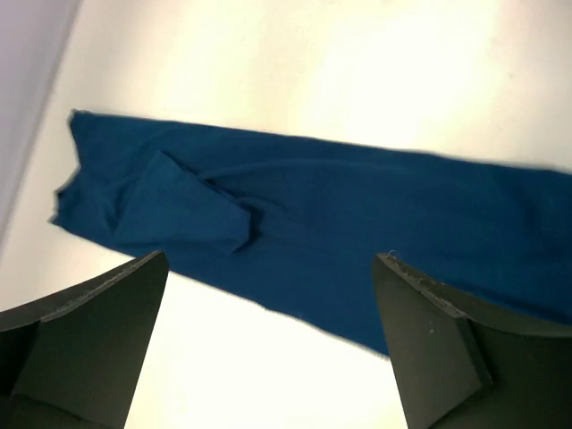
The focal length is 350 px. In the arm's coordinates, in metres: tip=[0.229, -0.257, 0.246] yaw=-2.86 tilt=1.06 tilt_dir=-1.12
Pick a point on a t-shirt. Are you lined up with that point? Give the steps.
T-shirt: at (357, 232)
Where the gripper would land if lowered straight down: (343, 267)
Offset right in the picture ≈ 0.017 m
Offset up in the picture ≈ 0.036 m
Picture right, in the arm's axes = (cos(yaw), sin(yaw)) = (cos(-2.86), sin(-2.86)) = (-0.961, -0.278)
Picture up, in the arm's axes = (-sin(yaw), cos(yaw)) = (0.278, -0.961)
Move = offset right · picture right + offset up · picture up = 0.017 · (-0.961, -0.278) + 0.036 · (0.278, -0.961) = (-0.006, -0.039) m
Target = tip + move = (0.229, -0.257) + (-0.006, -0.039) = (0.223, -0.296) m
Distance to move = √((-0.006)² + (-0.039)²) = 0.039 m
Lined up (within 0.02 m)? 0.039 ≥ 0.02, so no
